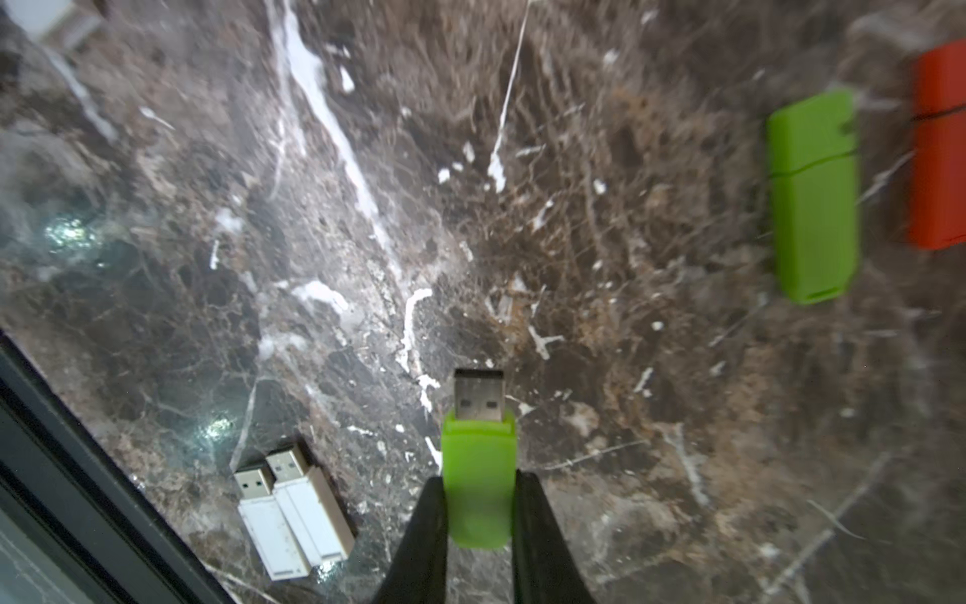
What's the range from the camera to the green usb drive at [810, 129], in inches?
Approximately 4 in.
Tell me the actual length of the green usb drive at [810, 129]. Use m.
Approximately 0.06 m.
